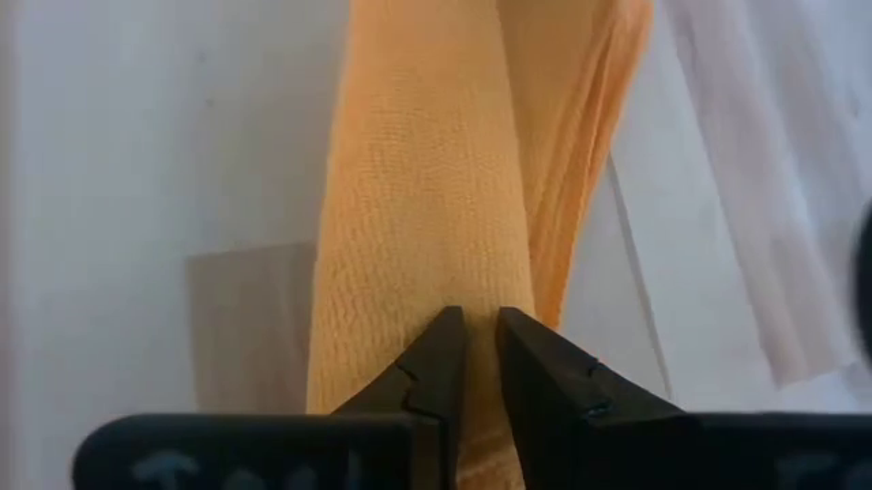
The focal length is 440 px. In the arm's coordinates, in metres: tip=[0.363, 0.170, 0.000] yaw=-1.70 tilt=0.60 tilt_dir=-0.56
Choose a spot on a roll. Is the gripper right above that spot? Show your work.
Roll: at (470, 293)
Where the gripper would land: (480, 322)
Offset right in the image ≈ -0.004 m
Offset up in the image ≈ 0.008 m
Image right, in the arm's axes = (cos(yaw), sin(yaw)) = (cos(-1.70), sin(-1.70)) = (-0.129, -0.992)
Image up, in the arm's axes = (-sin(yaw), cos(yaw)) = (0.992, -0.129)
Move = offset right × image right + offset up × image up = -0.004 × (-0.129, -0.992) + 0.008 × (0.992, -0.129) = (0.008, 0.003) m
Goal = tip + move = (0.363, 0.170) + (0.008, 0.003) = (0.371, 0.173) m
Length of the move = √(0.008² + 0.003²) = 0.009 m
Lined up (within 0.02 m)? 0.009 < 0.02, so yes
